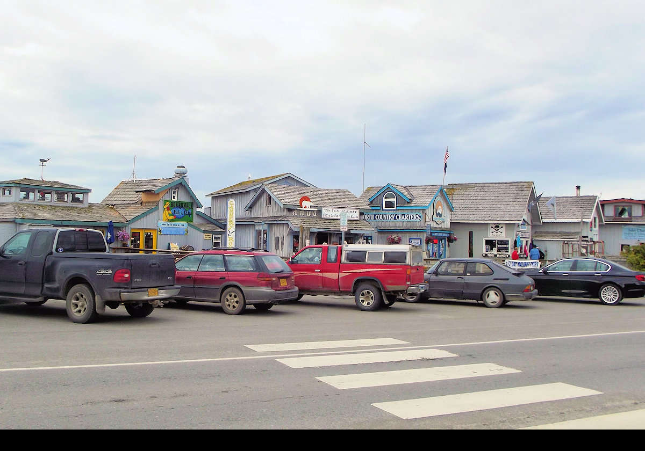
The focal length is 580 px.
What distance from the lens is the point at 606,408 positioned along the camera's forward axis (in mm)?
6324

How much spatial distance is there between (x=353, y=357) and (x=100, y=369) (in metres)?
3.65

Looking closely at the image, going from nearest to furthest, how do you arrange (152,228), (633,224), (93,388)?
(93,388)
(152,228)
(633,224)

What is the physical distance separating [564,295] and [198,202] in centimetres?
2450

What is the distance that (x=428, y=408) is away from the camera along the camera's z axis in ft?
20.0

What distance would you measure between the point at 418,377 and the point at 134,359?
159 inches

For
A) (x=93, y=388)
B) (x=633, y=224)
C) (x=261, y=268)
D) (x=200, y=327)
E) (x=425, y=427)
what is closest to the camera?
(x=425, y=427)

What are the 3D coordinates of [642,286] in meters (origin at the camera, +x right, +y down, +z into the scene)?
(10.22, 1.97, 18.41)

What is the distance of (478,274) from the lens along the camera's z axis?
57.7 feet

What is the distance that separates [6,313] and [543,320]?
12.8m

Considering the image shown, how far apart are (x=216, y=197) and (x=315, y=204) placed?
10260 millimetres

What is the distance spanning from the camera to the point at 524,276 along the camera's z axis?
17312 mm

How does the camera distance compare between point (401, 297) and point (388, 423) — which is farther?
point (401, 297)

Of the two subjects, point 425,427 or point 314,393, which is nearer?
point 425,427

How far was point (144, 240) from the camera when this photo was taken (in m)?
34.1

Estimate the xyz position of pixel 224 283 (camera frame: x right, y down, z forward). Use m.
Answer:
(-2.45, 1.46, 14.39)

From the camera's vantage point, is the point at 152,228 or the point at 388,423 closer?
the point at 388,423

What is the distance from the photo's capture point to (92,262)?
461 inches

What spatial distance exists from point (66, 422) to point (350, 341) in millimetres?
5911

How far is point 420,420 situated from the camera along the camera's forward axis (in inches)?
222

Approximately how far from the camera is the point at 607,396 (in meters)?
6.82

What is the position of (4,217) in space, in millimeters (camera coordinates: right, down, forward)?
(-15722, -385, 28406)

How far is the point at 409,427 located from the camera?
5418 mm
